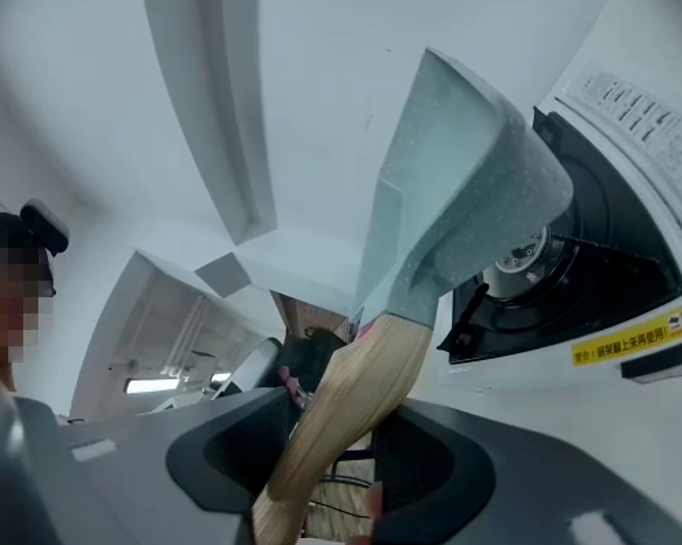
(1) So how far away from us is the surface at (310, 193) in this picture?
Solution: roughly 726 mm
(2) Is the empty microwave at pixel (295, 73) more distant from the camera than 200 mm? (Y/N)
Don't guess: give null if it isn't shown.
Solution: null
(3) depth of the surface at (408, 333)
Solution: roughly 74 mm
